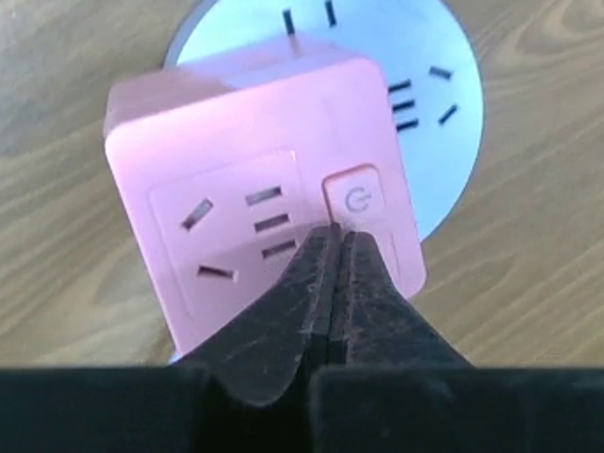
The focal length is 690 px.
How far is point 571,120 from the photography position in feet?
0.855

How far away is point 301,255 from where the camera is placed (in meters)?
0.126

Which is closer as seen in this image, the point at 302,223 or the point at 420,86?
the point at 302,223

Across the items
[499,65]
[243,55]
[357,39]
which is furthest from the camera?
[499,65]

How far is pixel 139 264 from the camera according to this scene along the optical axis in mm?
234

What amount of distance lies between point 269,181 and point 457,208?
136mm

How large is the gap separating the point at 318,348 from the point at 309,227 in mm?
62

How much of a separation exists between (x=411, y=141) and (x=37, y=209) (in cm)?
11.8

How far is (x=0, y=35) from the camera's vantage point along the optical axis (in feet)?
0.668

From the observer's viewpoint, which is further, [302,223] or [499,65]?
[499,65]

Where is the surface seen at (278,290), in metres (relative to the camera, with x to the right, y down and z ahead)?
(-0.003, 0.010, 0.108)

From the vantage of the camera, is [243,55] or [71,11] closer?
[243,55]

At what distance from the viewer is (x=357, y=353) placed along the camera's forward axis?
8.2 cm

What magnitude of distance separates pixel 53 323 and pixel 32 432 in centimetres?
21.1

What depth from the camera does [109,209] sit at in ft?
0.743

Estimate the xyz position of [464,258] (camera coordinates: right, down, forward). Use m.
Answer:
(0.064, 0.013, 0.266)

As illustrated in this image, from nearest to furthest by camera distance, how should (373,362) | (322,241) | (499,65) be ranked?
(373,362) < (322,241) < (499,65)

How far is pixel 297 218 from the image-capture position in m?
0.144

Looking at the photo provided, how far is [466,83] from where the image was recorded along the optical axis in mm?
211

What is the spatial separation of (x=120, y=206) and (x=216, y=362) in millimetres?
155

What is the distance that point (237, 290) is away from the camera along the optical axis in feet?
0.479

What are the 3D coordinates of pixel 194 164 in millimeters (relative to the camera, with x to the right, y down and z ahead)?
(-21, -12, 135)

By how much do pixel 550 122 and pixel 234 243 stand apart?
166 millimetres
